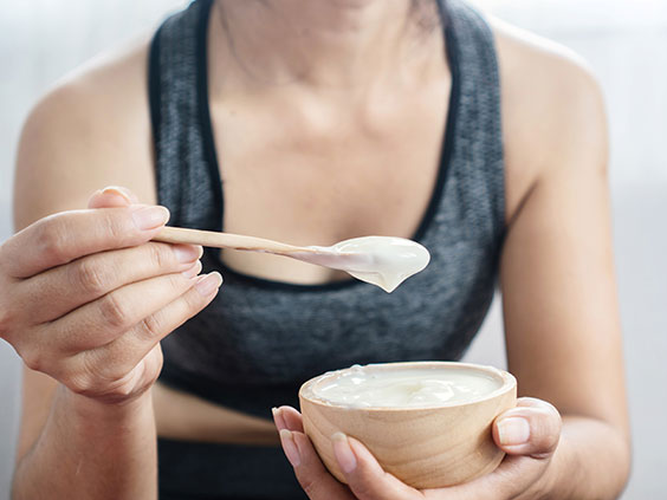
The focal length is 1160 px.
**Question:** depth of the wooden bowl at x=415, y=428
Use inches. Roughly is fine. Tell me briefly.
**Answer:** The wooden bowl at x=415, y=428 sits 20 in from the camera.

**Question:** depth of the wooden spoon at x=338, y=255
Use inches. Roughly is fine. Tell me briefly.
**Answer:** The wooden spoon at x=338, y=255 sits 22 in from the camera.

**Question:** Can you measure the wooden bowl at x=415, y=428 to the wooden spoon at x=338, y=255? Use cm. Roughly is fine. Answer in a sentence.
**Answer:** The Euclidean distance from the wooden bowl at x=415, y=428 to the wooden spoon at x=338, y=255 measures 10 cm.

